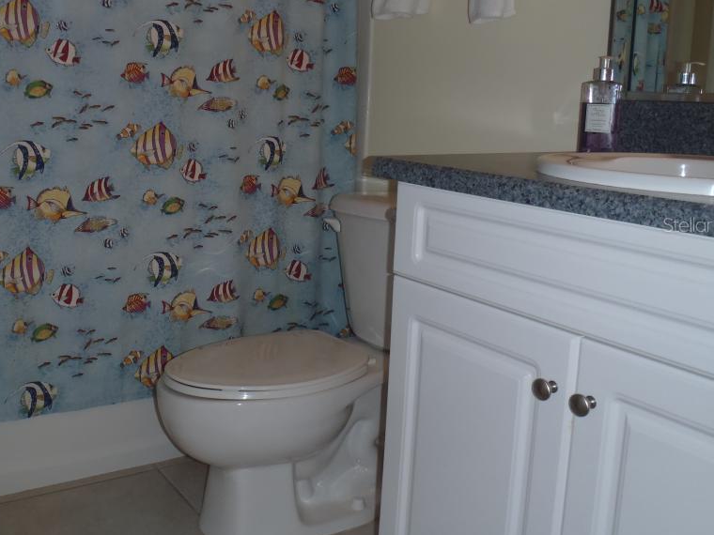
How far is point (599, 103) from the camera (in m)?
1.37
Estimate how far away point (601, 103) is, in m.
1.37
